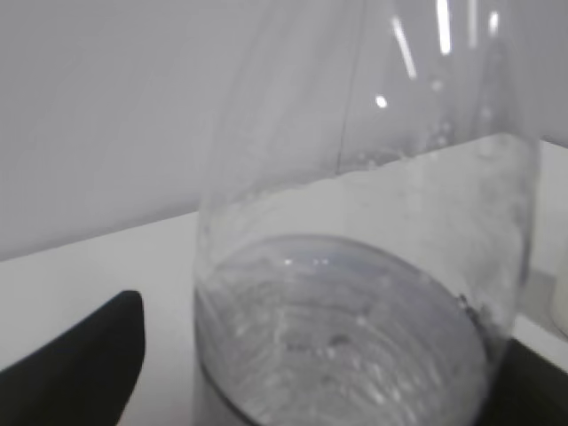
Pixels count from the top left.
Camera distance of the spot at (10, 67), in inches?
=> approximately 10.7in
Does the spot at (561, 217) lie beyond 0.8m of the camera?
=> no
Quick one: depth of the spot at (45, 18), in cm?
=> approximately 27.4cm
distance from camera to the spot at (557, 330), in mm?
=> approximately 287mm
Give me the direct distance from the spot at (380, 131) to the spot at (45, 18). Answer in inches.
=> approximately 14.4in
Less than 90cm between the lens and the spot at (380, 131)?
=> yes
